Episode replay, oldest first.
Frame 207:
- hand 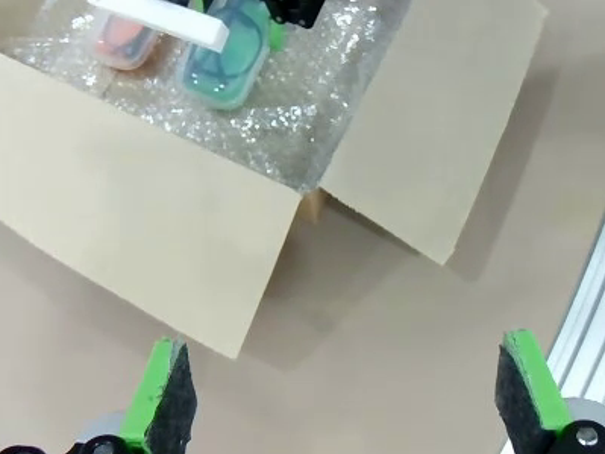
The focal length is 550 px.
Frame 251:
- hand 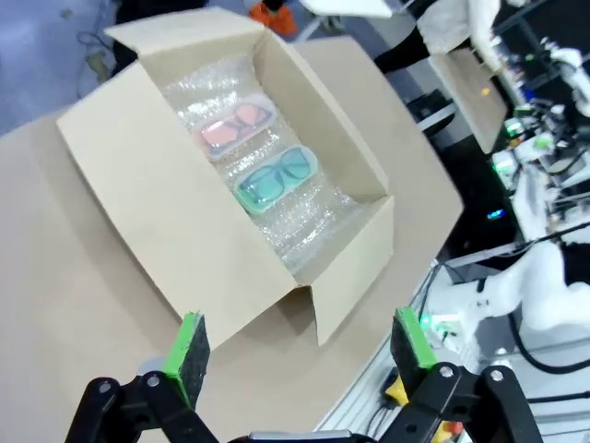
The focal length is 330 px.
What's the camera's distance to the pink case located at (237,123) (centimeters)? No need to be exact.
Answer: about 49 cm
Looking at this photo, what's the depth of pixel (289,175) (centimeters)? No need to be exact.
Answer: about 51 cm
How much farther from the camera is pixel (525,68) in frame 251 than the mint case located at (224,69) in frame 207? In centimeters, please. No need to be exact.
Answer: 280 cm
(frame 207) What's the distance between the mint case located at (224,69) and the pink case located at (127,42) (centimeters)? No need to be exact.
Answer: about 11 cm
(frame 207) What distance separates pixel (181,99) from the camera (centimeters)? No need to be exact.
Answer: about 45 cm
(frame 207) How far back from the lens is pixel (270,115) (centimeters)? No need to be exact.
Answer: about 44 cm
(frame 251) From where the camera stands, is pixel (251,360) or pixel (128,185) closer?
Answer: pixel (128,185)
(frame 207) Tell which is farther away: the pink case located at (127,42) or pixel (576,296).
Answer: pixel (576,296)
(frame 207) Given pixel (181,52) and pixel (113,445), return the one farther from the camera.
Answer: pixel (181,52)
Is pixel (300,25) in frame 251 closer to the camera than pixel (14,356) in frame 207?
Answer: no
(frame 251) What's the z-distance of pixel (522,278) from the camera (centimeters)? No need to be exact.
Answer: about 71 cm
